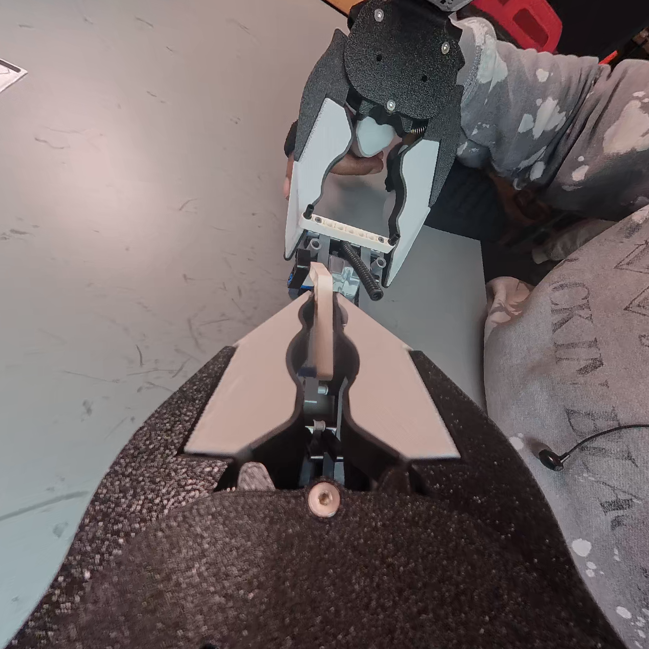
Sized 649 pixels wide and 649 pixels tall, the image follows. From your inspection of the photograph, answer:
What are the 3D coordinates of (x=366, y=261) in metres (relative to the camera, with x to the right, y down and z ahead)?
(0.030, -0.045, 0.194)

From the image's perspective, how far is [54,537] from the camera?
0.422ft

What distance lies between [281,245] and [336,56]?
12.7 cm

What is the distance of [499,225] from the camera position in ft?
1.186

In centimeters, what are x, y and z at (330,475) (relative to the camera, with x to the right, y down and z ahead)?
(0.3, 8.2, 14.9)

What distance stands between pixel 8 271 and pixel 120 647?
213 millimetres

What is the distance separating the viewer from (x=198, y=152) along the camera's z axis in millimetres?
242

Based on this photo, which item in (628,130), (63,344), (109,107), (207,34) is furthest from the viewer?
(207,34)

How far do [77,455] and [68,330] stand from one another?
0.071 metres

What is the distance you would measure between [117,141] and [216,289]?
0.482ft

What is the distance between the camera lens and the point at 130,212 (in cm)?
20.0

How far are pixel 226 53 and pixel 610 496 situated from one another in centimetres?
52.1

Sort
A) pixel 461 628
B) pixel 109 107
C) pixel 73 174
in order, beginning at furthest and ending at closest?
pixel 109 107 > pixel 73 174 > pixel 461 628

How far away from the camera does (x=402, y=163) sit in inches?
7.30

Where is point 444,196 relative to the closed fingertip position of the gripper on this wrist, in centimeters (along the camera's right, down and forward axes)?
(14.4, -13.8, 17.3)

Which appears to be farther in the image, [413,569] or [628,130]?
[628,130]

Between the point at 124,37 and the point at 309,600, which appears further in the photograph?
the point at 124,37

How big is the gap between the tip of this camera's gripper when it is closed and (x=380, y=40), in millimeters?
156

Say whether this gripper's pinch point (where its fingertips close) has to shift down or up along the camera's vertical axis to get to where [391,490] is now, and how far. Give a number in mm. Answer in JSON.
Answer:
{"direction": "down", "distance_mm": 49}

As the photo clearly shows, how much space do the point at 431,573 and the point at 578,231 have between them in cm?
142.5

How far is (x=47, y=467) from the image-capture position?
136mm

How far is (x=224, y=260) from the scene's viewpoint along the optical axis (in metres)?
0.214

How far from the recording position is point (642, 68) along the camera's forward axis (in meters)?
0.250

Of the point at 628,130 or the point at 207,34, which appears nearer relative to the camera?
the point at 628,130

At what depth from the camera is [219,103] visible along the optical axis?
0.893ft

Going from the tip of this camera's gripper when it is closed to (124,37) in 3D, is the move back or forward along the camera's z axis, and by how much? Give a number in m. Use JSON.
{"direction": "forward", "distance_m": 0.104}

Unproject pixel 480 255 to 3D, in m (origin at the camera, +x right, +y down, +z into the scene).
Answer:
(0.197, -0.088, 0.344)
